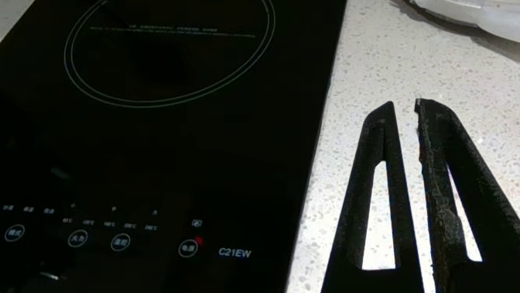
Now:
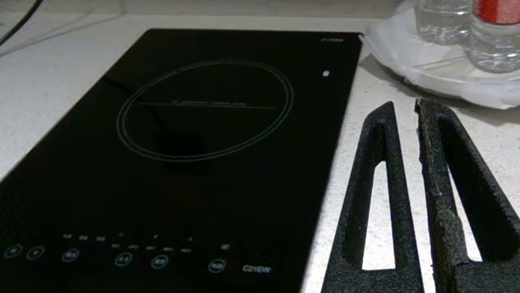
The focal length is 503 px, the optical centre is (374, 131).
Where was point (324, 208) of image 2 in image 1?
[315, 170]
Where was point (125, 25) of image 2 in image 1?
out of view
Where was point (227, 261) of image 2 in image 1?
[200, 242]
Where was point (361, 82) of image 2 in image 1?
[357, 0]
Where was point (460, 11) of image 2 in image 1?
out of view
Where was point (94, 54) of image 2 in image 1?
out of view
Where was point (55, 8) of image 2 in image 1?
out of view
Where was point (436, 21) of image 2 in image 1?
out of view
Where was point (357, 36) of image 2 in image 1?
out of view
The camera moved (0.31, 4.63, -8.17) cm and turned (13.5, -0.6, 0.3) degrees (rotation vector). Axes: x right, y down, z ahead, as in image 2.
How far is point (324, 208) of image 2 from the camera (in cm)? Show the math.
Match in image 1: (315, 170)
Lens distortion: small
Corrected for the turn = (315, 170) rotated by (-13.5, 0.6, -0.3) degrees = (318, 294)
Shift in y = 294 - 208 = 86 px
Pixels from centre = 294 - 131 = 163 px
Depth = (focal length * move down - pixels from centre * move ahead) / shift = (503 * 4.63 - 163 * (-8.17)) / 86 = (2328.89 - (-1331.71)) / 86 = 3660.6 / 86 = 42.6 cm
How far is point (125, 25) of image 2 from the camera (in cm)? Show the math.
Match in image 1: out of view, so can't triangulate
Estimated depth ≈ 70.5 cm
